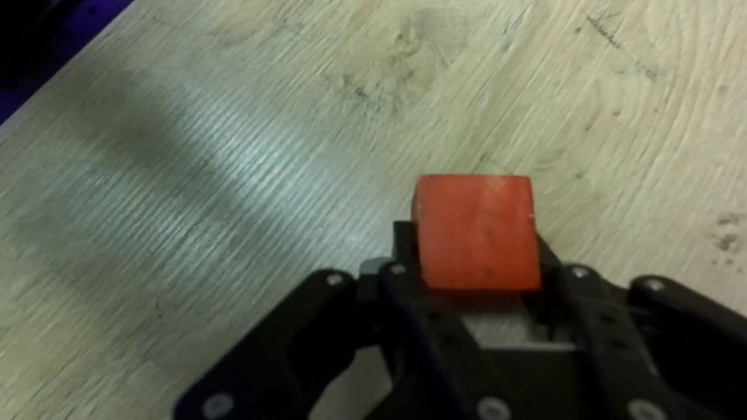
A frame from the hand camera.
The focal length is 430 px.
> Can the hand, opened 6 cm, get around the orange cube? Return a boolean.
True
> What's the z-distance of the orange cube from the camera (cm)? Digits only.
14.1
